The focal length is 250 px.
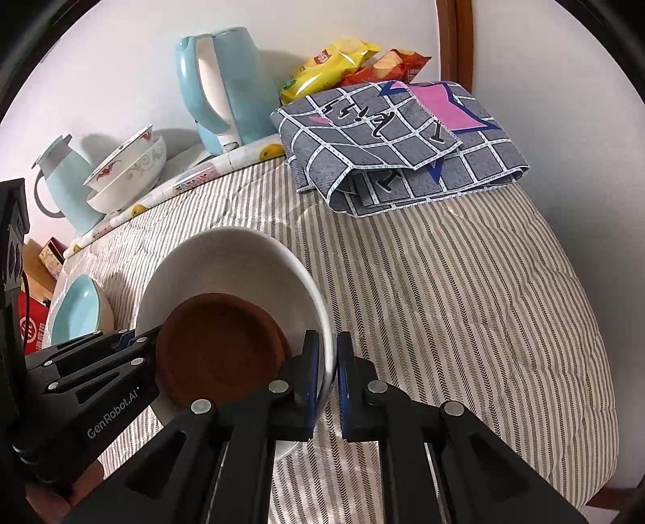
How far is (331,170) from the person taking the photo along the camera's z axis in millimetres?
189

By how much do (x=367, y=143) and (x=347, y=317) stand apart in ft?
0.569

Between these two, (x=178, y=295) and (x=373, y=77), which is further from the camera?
(x=373, y=77)

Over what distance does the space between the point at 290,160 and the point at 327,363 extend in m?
0.234

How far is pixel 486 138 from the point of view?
0.209m

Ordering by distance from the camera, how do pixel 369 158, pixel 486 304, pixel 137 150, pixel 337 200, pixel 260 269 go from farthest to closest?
pixel 137 150, pixel 337 200, pixel 369 158, pixel 486 304, pixel 260 269

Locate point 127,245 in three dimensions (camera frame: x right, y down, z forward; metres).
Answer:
(-0.311, -0.046, 0.292)

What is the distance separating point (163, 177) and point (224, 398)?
1.483ft

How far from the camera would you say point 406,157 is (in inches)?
8.83

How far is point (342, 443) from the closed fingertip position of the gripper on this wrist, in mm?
75

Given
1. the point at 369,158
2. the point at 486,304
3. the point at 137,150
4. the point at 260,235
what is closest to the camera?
the point at 260,235

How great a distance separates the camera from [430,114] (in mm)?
224

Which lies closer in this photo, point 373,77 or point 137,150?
point 373,77

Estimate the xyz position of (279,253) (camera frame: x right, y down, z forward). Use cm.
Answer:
(-2.2, -1.0, 11.2)

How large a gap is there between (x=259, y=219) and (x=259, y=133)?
0.162 m

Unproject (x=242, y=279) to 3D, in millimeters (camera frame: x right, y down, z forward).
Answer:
(-50, 2, 140)

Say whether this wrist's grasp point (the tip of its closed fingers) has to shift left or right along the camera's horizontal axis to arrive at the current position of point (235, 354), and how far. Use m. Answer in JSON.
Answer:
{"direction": "left", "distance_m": 0.048}

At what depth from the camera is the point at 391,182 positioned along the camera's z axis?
0.229 metres

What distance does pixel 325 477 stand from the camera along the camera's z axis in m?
0.124

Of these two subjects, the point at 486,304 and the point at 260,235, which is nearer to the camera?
the point at 260,235

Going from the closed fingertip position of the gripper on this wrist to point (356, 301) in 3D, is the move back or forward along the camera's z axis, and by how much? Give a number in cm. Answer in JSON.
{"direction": "forward", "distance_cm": 5.8}

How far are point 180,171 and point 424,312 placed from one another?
0.443 metres

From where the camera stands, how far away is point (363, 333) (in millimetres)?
175

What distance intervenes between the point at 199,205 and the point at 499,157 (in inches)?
14.71

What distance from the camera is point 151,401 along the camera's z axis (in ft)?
0.285

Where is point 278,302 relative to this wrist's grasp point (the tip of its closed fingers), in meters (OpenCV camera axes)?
(-0.029, -0.021, 0.008)

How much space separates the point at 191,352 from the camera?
0.366 feet
